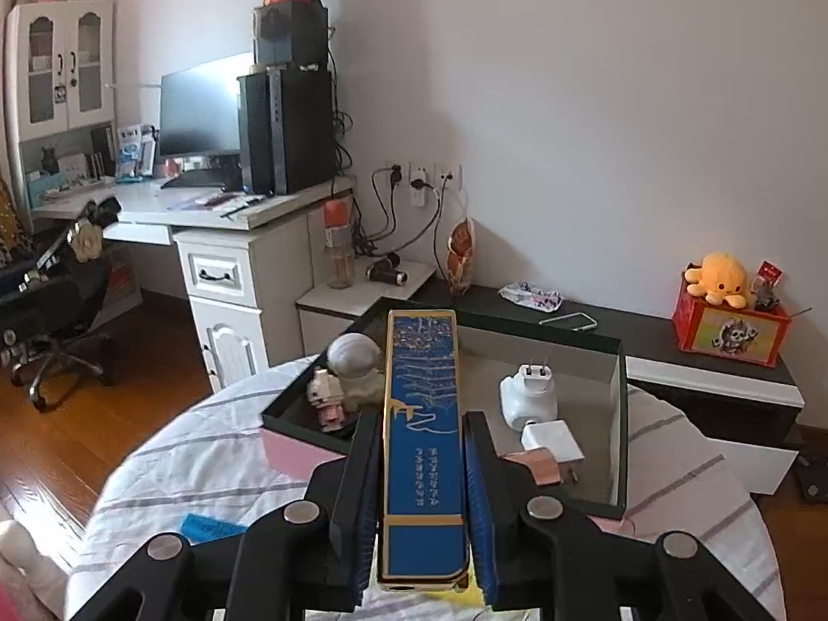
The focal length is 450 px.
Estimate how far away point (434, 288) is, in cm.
143.2
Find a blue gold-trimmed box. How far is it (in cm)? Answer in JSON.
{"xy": [420, 523], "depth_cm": 8.6}
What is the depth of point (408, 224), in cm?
147.5
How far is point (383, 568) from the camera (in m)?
0.081
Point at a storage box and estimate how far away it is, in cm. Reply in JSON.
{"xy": [747, 335], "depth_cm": 100.8}
